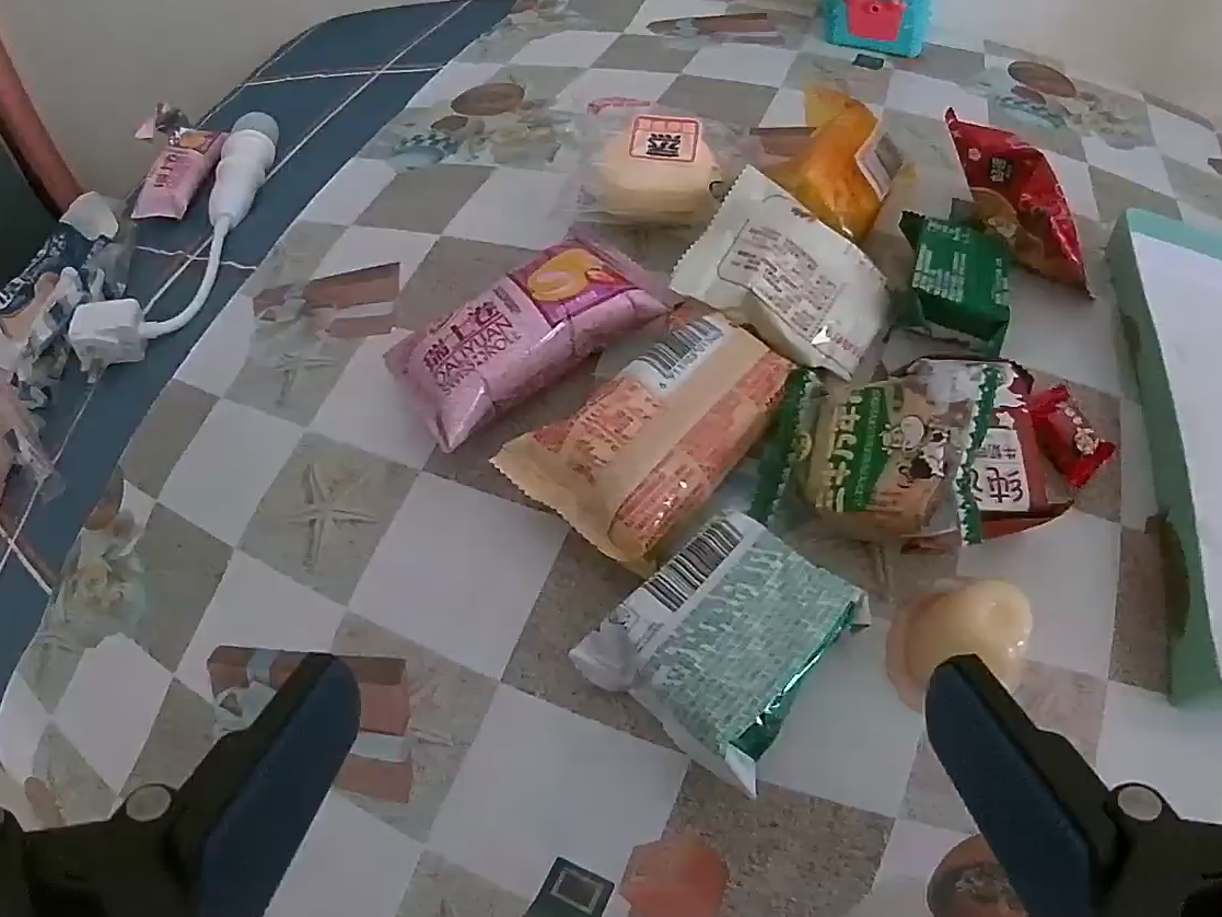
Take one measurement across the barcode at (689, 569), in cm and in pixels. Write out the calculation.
Real size ≈ 3.2 cm
Edges: (659, 600), (734, 525)
Apparent size = √((734 − 659)² + (600 − 525)²) = 106 px
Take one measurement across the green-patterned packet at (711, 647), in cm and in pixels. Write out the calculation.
Real size ≈ 6.3 cm
Edges: (662, 723), (781, 543)
Apparent size = √((781 − 662)² + (723 − 543)²) = 216 px
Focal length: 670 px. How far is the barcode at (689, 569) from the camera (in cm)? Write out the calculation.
Depth = focal length × real size ÷ apparent size = 670 × 3.2 ÷ 106 = 20.2 cm
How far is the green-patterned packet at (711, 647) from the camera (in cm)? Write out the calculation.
Depth = focal length × real size ÷ apparent size = 670 × 6.3 ÷ 216 = 19.5 cm
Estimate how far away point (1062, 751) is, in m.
0.074
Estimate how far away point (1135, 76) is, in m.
0.350
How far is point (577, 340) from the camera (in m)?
0.246
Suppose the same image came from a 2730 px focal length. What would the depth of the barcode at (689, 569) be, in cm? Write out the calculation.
Depth = focal length × real size ÷ apparent size = 2730 × 3.2 ÷ 106 = 82.4 cm
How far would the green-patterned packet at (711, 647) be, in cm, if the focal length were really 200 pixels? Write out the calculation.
Depth = focal length × real size ÷ apparent size = 200 × 6.3 ÷ 216 = 5.8 cm
